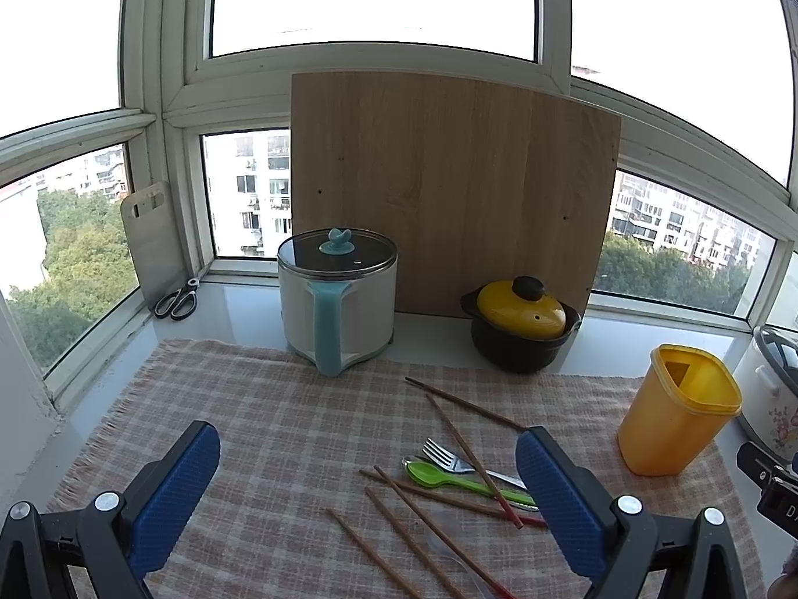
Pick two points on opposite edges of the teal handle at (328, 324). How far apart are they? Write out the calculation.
True size ≈ 12.2 cm
Opposite edges: (327, 375), (329, 281)
Size in the image = √((329 − 327)² + (375 − 281)²) = 94 px
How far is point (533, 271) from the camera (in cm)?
57.5
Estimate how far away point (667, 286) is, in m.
0.65
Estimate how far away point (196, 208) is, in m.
0.67
